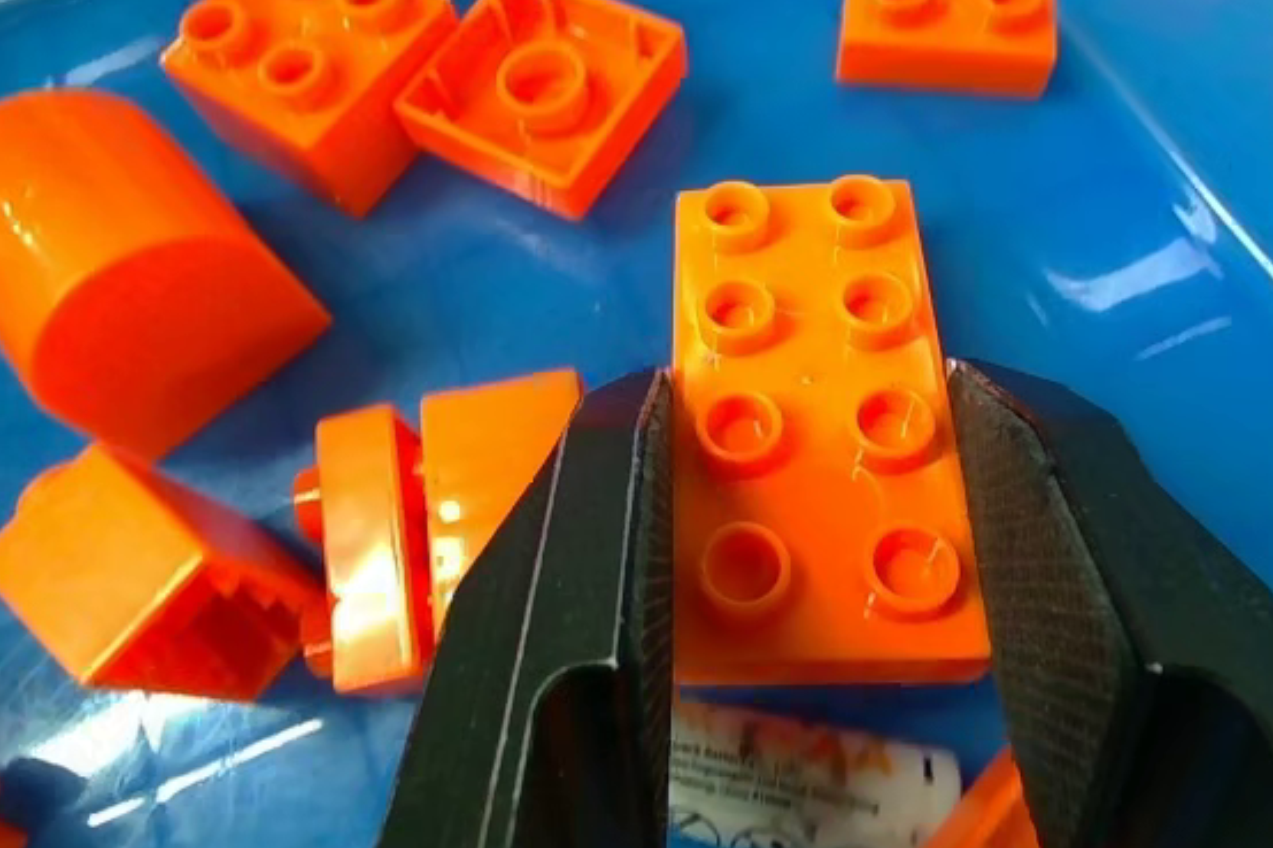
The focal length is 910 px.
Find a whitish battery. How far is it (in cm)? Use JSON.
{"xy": [809, 782], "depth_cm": 9.8}
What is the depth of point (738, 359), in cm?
10.2
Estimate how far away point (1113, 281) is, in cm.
12.6
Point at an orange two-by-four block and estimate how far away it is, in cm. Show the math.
Position in the image: (823, 405)
Endpoints: (823, 185), (834, 684)
Apparent span = sqrt((834 - 823)**2 + (684 - 185)**2) = 499 px
True span ~ 5.8 cm
Distance = focal length * true span / apparent span = 910 * 5.8 / 499 = 10.6 cm
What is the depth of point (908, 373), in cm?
9.9
